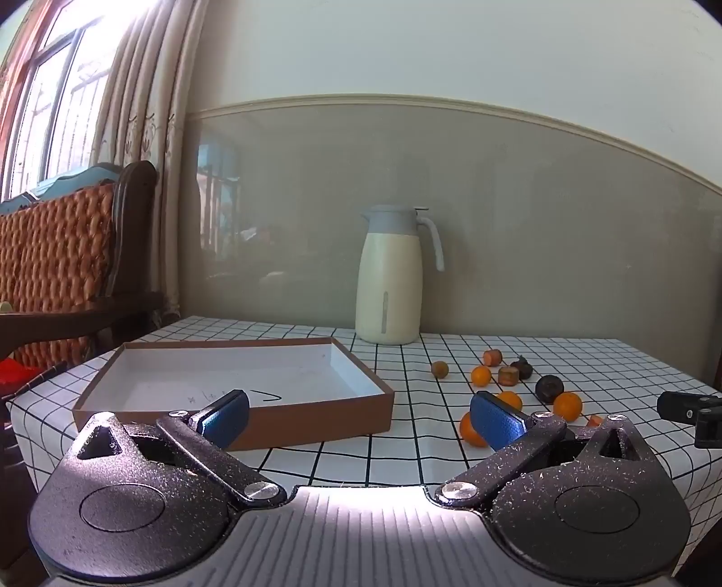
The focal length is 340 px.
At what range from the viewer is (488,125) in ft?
2.281

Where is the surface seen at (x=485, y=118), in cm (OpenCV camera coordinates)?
(30.6, -47.6, 69.2)

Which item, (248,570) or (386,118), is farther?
(386,118)

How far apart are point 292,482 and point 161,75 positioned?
101.6 cm

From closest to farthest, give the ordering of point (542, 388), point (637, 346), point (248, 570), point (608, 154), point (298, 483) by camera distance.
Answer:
point (248, 570)
point (298, 483)
point (542, 388)
point (608, 154)
point (637, 346)

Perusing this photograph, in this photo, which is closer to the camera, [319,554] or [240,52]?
[319,554]

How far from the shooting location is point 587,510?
0.153ft

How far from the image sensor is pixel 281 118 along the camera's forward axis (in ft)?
2.390

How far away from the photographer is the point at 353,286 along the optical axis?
79.0 cm

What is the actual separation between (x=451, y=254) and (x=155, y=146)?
817 mm

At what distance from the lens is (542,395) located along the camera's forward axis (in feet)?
1.349

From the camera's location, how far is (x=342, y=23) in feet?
2.216

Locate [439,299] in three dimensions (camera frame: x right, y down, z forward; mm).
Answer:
(184, -31, 779)

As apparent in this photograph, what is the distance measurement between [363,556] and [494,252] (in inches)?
31.31

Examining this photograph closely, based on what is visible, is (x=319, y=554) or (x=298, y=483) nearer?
(x=319, y=554)

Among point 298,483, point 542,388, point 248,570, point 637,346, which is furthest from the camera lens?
point 637,346

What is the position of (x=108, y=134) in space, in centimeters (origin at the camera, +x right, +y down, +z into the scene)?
(-73.0, -51.3, 66.5)

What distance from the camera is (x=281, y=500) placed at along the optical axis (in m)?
0.060

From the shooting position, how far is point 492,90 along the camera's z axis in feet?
2.251

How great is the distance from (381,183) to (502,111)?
1.222ft

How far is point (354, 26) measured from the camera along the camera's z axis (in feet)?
2.216

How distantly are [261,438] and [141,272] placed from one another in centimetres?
67.0

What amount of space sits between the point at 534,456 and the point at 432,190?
0.747 metres
